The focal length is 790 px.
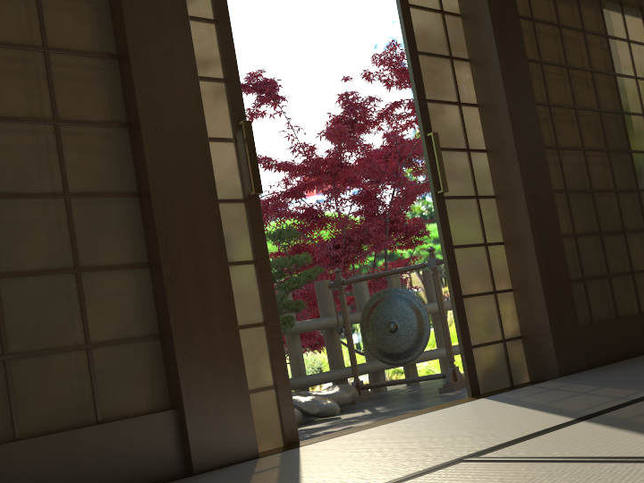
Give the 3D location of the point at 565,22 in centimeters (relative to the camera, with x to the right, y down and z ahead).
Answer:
(145, -130, 473)

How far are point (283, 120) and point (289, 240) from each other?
5.59 meters

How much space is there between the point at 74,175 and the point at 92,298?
0.41 metres

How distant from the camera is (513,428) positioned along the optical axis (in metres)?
2.33

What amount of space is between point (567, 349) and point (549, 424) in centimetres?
176

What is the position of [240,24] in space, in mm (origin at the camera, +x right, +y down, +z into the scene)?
(-1090, -2897, 10832)

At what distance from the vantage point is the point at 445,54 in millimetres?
4163

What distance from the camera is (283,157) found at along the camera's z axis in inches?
421

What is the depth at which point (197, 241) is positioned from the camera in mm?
2800

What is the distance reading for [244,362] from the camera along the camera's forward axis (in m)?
3.05

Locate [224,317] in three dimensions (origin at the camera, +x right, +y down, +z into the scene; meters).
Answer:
(-0.34, 0.27, 2.80)

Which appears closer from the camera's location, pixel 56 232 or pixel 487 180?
pixel 56 232

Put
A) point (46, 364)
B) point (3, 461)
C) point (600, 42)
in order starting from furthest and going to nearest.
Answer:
point (600, 42)
point (46, 364)
point (3, 461)

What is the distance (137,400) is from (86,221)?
617 millimetres

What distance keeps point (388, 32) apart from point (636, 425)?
9.98 meters

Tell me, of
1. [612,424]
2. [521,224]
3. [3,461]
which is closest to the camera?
[612,424]

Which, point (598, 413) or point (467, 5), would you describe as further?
point (467, 5)

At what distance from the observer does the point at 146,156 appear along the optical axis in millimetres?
2753

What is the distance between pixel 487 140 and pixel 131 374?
7.71 feet

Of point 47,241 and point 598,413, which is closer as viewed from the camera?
point 598,413

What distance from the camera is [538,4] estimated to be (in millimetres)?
4588

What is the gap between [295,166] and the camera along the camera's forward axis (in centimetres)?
791

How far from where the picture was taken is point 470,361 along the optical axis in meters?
3.78
